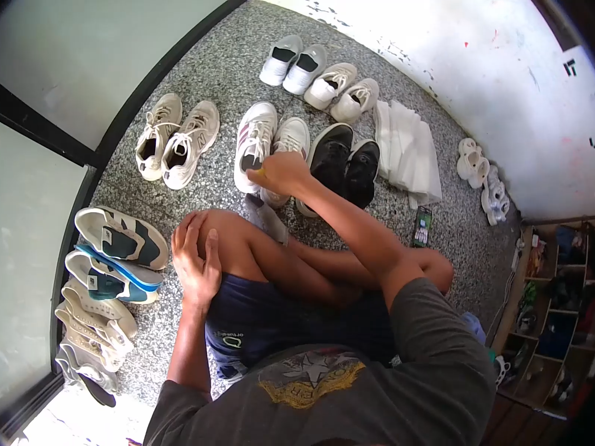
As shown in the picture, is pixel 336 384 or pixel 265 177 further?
pixel 265 177

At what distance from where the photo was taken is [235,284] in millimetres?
379

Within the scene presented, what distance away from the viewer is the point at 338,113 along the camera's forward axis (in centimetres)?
64.7

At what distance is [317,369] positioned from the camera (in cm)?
31.6

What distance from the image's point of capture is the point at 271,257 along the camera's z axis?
1.482 feet

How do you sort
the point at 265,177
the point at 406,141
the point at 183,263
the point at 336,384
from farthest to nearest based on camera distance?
the point at 406,141 > the point at 265,177 > the point at 183,263 > the point at 336,384

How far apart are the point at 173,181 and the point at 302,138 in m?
0.363

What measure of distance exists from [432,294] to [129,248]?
639 millimetres

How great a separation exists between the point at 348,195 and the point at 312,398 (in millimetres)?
459

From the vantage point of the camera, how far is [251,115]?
57.4cm

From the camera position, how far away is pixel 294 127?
598 millimetres

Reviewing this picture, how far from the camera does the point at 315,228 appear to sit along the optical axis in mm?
648

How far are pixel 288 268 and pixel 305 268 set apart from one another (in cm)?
6.5

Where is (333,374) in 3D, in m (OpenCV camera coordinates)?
(0.058, 0.223, 0.282)

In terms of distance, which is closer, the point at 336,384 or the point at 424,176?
the point at 336,384

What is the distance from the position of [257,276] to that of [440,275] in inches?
17.81

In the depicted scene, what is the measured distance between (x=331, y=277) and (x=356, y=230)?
0.566ft

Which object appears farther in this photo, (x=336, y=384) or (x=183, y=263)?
(x=183, y=263)

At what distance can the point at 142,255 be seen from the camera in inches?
18.42

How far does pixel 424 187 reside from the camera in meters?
0.718

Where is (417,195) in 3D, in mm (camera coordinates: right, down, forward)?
(451, -101, 766)

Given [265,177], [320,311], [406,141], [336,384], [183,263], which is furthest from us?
[406,141]

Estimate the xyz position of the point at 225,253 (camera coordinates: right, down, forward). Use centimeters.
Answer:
(-12.0, 5.1, 36.7)
